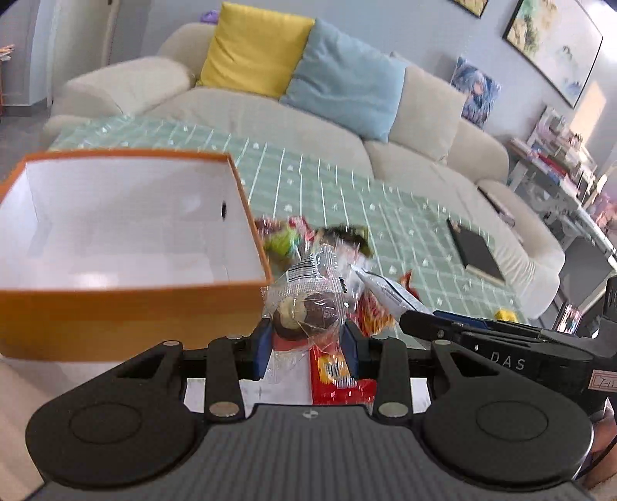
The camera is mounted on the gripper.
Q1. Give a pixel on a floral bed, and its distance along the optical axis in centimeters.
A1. I can't tell, because I don't see any floral bed.

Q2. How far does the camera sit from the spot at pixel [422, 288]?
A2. 48.7cm.

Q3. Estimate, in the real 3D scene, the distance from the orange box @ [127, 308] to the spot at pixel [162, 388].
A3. 14.5cm.

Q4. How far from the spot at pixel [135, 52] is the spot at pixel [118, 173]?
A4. 263.1cm.

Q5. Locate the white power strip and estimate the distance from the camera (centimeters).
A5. I don't see the white power strip anywhere in the frame.

